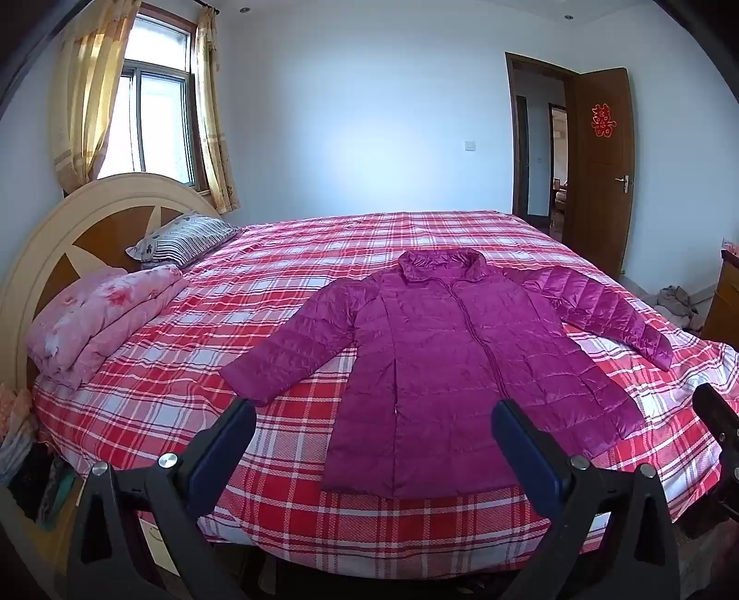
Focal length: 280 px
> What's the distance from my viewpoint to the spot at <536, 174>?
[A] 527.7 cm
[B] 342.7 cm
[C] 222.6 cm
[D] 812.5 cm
[B]
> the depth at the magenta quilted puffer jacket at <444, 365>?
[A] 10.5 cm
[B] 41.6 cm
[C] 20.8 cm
[B]
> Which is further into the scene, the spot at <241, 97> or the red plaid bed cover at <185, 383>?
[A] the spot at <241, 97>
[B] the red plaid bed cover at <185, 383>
[A]
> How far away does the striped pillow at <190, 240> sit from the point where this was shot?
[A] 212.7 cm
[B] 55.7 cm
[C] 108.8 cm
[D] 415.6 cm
[C]
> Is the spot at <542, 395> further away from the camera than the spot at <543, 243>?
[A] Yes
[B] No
[B]
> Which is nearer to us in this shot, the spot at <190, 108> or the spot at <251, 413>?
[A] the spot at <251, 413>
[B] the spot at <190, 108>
[A]
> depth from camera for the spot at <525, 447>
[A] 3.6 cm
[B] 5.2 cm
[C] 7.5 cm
[C]
